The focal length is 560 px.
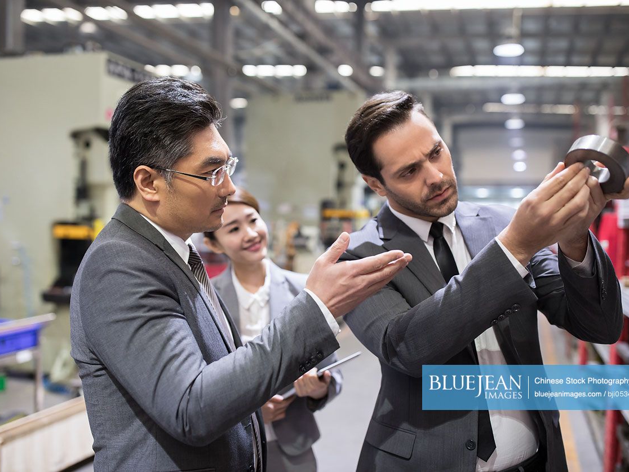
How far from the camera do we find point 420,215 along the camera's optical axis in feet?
4.28

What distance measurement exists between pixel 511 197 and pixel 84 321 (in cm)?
1523

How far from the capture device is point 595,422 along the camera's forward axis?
3.48 m

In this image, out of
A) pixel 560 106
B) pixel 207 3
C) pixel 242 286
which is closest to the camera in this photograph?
pixel 242 286

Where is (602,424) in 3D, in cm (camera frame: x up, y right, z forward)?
(-114, 175, 341)

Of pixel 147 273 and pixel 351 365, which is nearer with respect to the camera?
pixel 147 273

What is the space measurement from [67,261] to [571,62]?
1066cm

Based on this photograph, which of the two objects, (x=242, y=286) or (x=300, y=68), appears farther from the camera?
(x=300, y=68)

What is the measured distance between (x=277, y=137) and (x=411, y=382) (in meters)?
6.06

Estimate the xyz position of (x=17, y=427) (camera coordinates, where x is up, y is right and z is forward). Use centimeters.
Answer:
(-88, -137, 253)

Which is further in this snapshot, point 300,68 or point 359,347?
point 300,68

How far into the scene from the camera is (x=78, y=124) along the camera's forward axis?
160 inches

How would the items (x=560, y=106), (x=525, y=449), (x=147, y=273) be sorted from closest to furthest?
(x=147, y=273)
(x=525, y=449)
(x=560, y=106)

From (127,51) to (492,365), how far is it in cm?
1138

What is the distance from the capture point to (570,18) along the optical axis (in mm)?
9062

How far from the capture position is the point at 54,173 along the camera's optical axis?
4192 millimetres

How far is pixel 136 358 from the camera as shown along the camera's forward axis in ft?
3.02

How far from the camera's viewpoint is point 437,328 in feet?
3.36

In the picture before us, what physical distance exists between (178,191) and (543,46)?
1108 cm

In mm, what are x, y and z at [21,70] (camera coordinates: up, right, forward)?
(1258, -2231, 4183)

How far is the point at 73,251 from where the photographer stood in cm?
437

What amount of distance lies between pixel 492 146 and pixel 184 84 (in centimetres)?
1603

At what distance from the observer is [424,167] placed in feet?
4.23
